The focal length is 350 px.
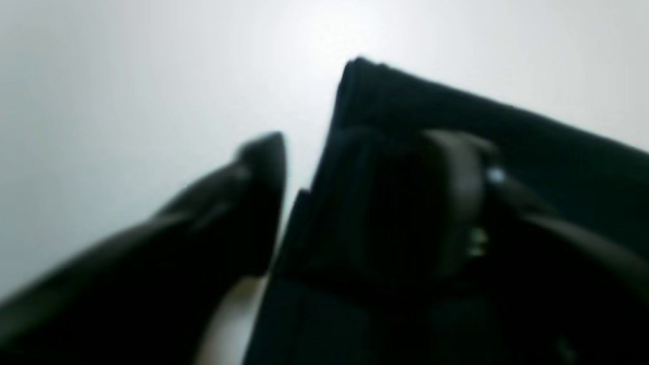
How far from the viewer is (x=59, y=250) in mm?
150

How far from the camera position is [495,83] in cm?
15.8

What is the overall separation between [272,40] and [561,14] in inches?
5.75

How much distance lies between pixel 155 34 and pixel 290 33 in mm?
58

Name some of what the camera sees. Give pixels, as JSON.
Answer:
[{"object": "cloth", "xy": [578, 184]}]

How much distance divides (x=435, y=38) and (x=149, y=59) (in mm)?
129

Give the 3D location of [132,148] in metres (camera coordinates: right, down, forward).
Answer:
(-0.080, -0.014, 0.154)

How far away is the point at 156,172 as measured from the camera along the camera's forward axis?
0.502ft

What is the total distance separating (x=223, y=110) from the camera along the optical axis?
156mm

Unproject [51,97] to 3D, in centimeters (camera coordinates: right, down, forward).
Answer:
(-11.4, -3.6, 15.4)

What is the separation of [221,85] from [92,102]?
5.3 cm

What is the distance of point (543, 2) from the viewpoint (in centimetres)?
16.4

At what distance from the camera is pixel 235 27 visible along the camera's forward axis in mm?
157

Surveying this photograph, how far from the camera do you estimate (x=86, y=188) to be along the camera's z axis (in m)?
0.15

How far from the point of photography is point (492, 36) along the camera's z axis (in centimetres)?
16.1
